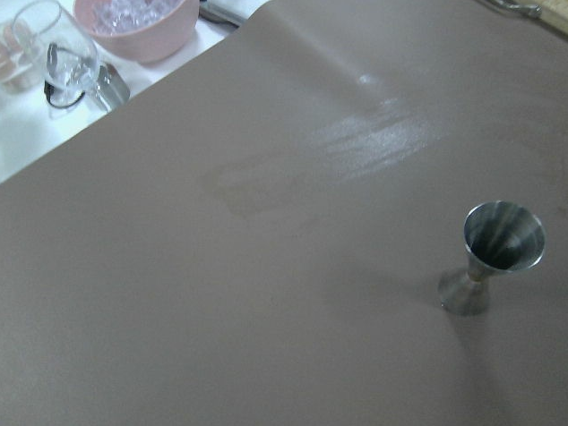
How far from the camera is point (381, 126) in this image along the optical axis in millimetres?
444

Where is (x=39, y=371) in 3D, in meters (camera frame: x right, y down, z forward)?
(-0.226, 0.148, 0.384)

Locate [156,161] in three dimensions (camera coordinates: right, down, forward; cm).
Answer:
(-14.5, -5.8, 47.3)

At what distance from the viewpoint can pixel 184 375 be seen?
361 millimetres

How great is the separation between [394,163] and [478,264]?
0.184 m

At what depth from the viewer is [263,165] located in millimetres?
446

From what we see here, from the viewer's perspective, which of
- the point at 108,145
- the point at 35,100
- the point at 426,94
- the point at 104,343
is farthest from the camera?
the point at 35,100

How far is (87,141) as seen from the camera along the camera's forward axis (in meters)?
0.502

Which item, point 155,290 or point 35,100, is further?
point 35,100

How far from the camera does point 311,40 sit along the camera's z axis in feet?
1.699

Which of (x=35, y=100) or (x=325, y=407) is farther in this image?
(x=35, y=100)

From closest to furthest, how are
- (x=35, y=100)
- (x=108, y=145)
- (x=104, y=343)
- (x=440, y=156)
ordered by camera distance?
1. (x=104, y=343)
2. (x=440, y=156)
3. (x=108, y=145)
4. (x=35, y=100)

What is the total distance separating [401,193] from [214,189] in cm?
19.2

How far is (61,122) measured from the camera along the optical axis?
2.196 feet

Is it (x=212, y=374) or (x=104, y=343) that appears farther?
(x=104, y=343)

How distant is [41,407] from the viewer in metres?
0.369

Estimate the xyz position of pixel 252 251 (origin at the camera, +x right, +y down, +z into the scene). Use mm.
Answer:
(-31, 37, 404)

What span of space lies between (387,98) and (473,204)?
0.151 meters

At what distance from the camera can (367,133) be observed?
44.3cm

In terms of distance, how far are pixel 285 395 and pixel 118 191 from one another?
0.920 ft

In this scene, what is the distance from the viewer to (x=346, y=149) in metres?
0.438

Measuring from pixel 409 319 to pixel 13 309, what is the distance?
0.385 metres

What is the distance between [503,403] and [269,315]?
0.196 metres
